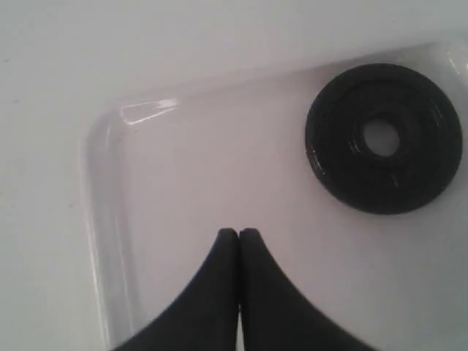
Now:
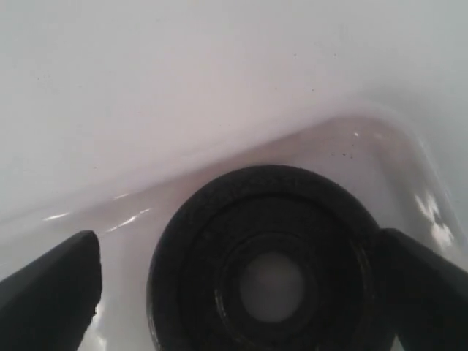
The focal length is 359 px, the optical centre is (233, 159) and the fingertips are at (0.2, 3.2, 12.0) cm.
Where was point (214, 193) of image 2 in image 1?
[353, 75]
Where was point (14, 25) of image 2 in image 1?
out of view
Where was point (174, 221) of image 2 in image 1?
[327, 87]
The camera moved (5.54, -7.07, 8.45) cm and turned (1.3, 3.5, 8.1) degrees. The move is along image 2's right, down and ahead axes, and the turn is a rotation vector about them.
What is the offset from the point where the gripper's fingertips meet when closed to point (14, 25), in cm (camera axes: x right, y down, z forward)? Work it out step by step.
In image 1: out of view, so can't triangulate
Depth ≈ 17.7 cm
Right of the camera ≈ -10.6 cm
Down from the camera ≈ -6.5 cm
From the fingertips = (right, down, depth) - fingertips = (-10.6, -6.5, 17.7) - (0.2, 3.2, 12.0) = (-10.8, -9.7, 5.7) cm
If I closed now, would that point be between the fingertips? no
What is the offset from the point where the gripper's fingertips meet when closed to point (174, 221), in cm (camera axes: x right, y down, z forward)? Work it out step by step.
In image 1: (327, 87)
Lens distortion: small
With the camera's turn undone = (327, 87) rotated by (-1.3, -3.5, -8.1) degrees = (293, 86)
Parallax in y = 86 - 221 = -135 px
Pixels from centre = 86 - 159 = -73 px
Depth = (focal length · move down - pixels from centre · move ahead) / parallax = (359 · (-7.07) - (-73) · 8.45) / (-135) = (-2538.13 - (-616.85)) / (-135) = -1921.28 / (-135) = 14.2 cm
Right of the camera = (x - centre x) · depth / focal length = (174 - 233) · 14.2 / 359 = -2.3 cm
Down from the camera = (y - centre y) · depth / focal length = (221 - 159) · 14.2 / 359 = 2.5 cm
From the fingertips = (right, down, depth) - fingertips = (-2.3, 2.5, 14.2) - (0.2, 3.2, 12.0) = (-2.5, -0.7, 2.2) cm
If I closed now, would that point be between the fingertips? no
